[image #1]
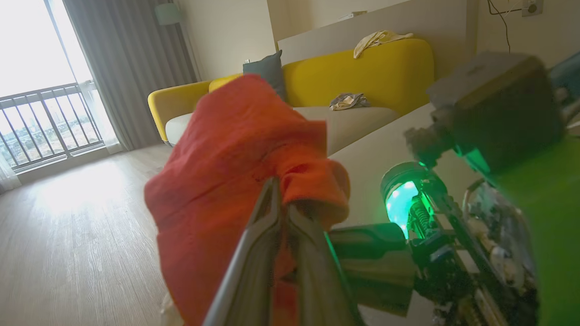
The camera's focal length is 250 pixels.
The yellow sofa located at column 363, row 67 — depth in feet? Roughly 5 feet from the viewpoint.
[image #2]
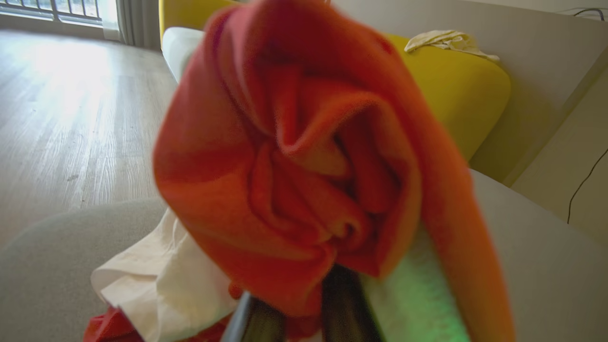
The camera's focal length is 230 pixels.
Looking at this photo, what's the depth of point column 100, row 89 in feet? Roughly 5 feet from the viewpoint.
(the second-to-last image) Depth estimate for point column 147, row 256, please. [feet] Maybe 4 feet.
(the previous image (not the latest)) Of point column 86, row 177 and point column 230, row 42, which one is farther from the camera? Point column 230, row 42 is deeper.
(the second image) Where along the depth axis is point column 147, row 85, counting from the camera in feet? Approximately 5 feet.
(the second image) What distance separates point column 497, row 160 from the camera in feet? Around 3 feet.
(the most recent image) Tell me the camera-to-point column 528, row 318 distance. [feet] It's about 1 foot away.
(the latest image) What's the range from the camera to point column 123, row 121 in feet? About 4 feet.
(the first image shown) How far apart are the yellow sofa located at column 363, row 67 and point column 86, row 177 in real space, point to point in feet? Close to 9 feet.
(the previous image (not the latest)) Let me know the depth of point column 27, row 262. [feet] I'd estimate 4 feet.
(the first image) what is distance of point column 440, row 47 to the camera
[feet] That's 4 feet.
